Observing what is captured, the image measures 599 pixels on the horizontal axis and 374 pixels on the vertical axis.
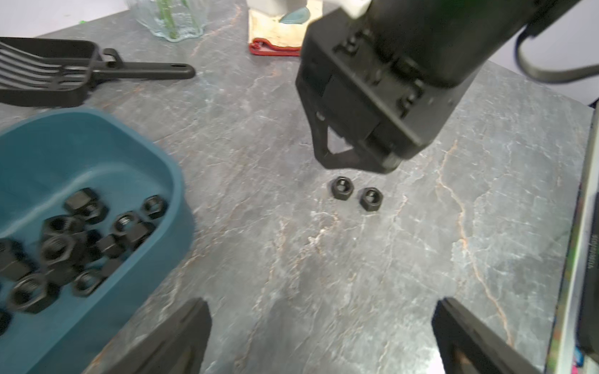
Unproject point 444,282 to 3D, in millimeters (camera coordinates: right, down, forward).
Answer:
(130, 80, 213)

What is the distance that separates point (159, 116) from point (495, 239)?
399 millimetres

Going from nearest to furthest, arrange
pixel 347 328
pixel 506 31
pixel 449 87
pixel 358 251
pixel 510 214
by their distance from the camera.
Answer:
pixel 506 31
pixel 449 87
pixel 347 328
pixel 358 251
pixel 510 214

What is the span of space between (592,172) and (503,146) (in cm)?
10.8

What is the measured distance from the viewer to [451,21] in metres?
0.073

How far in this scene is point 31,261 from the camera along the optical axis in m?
0.218

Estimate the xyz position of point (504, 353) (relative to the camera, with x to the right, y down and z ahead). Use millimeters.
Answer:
(53, 40, 61)

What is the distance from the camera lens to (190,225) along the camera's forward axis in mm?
213

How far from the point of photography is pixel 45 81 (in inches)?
12.92

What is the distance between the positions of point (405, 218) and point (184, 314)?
0.699 feet

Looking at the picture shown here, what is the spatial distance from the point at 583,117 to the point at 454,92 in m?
0.434

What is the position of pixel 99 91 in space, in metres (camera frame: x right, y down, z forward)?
(-0.257, -0.116, 0.327)

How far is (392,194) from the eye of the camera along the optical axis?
25.7 centimetres

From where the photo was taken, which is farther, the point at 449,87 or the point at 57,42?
the point at 57,42

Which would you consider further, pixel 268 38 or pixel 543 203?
pixel 268 38

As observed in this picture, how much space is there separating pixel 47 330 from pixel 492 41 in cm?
31.0

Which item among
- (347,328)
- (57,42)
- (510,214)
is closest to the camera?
(347,328)

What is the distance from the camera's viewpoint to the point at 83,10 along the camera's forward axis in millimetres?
423

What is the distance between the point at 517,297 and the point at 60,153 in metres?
0.428

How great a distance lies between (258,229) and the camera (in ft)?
0.774

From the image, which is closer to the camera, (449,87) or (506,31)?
(506,31)

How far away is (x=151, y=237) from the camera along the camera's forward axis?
0.530 ft

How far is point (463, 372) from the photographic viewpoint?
7.5 cm
